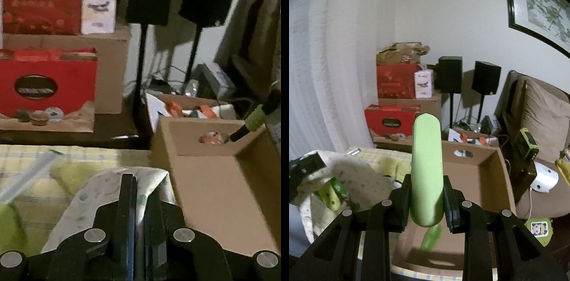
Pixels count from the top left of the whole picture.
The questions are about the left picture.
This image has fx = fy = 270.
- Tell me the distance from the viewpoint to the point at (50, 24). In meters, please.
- 0.662 meters
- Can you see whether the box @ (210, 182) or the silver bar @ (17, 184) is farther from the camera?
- the box
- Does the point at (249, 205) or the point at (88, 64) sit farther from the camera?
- the point at (88, 64)
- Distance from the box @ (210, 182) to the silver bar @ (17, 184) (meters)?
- 0.349 meters
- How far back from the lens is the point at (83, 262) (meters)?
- 0.073 meters
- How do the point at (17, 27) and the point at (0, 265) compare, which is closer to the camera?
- the point at (0, 265)
